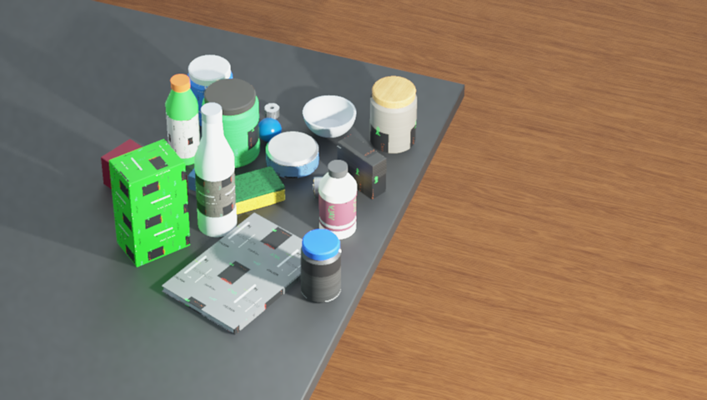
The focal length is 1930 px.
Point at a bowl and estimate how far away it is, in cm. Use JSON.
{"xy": [329, 116], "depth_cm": 321.6}
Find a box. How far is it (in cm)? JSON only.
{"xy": [363, 166], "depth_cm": 304.1}
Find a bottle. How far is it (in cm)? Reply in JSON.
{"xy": [214, 177], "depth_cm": 292.0}
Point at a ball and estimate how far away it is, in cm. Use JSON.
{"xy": [268, 128], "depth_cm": 314.7}
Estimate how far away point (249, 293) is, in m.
2.89
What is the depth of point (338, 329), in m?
2.85
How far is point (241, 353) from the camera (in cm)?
281.4
